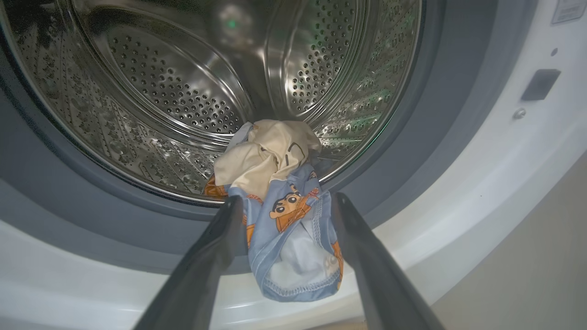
Not the pixel distance, the real one: how far is the surface at (x=288, y=250) from the surface at (x=189, y=101) in inches? No need to be exact.
16 in.
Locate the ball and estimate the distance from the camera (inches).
I can't see the ball here.
is the steel drum near (x=184, y=91) further away than 37 in from cam
Reply YES or NO.
NO.
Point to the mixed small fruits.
I can't see the mixed small fruits here.
Figure out whether the surface at (x=470, y=56) or the surface at (x=427, y=272) is nearer the camera.
The surface at (x=470, y=56).
